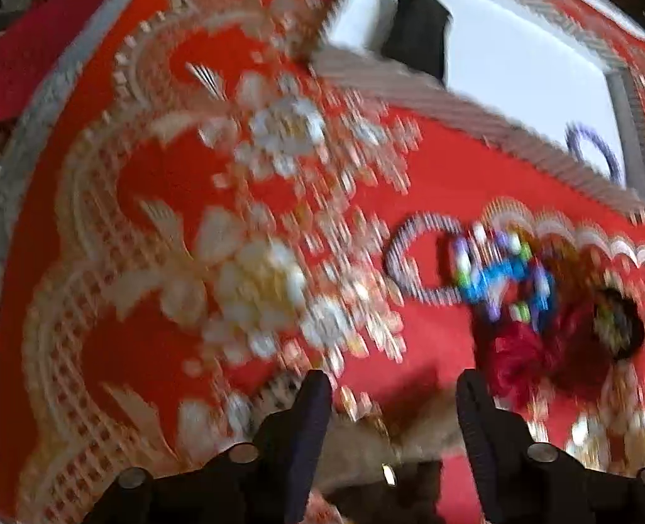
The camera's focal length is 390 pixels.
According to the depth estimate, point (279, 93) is 24.4 centimetres from the camera.
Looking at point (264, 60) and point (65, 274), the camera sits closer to point (65, 274).
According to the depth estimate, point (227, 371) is 19.2 centimetres from the camera.
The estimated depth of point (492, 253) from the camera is 23.5 centimetres.
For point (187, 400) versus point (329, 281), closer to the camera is point (187, 400).
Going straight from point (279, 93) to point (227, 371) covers 17.8 centimetres.
